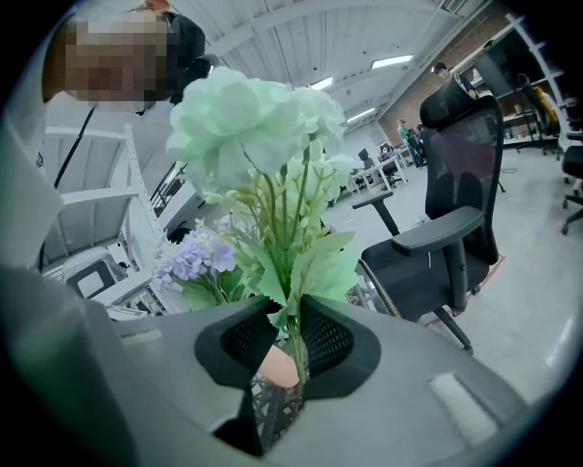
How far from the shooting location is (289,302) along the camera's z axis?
0.099m

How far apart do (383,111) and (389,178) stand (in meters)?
3.500

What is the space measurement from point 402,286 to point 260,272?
0.589 m

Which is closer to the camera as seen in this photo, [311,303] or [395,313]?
[311,303]

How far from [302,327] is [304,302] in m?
0.029

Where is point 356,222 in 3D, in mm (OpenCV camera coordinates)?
(1324, -134, 2715)

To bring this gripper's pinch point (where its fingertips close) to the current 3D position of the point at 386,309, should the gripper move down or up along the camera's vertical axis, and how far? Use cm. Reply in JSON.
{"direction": "down", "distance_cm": 11.2}

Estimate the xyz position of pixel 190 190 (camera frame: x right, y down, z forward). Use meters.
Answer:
(-2.873, -1.084, 3.330)

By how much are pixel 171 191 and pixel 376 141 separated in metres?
7.611

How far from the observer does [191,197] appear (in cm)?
350.5

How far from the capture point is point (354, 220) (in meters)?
2.826

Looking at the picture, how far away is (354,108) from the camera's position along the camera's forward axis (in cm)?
377.4

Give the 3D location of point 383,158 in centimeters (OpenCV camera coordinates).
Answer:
(230.7, -177.6, 291.2)

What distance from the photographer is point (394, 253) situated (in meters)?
0.611

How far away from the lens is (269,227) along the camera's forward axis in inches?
3.88

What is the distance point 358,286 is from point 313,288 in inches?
11.78

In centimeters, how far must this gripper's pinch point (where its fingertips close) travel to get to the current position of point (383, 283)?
58.7

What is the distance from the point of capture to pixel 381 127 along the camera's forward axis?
4.466m

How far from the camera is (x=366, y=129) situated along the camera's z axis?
4.499 meters

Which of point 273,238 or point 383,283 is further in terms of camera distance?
point 383,283

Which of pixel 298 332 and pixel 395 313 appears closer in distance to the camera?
pixel 298 332

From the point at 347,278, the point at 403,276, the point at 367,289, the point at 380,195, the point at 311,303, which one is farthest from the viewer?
the point at 380,195

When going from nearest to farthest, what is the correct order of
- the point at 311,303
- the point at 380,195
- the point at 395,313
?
the point at 311,303 < the point at 395,313 < the point at 380,195

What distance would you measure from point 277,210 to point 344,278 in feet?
0.265

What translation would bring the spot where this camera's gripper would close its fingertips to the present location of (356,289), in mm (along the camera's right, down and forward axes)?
(177, 109, 226)

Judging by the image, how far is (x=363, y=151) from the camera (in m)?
3.206

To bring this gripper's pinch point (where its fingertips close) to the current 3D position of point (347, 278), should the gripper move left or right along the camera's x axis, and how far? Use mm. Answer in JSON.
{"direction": "right", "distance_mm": 55}
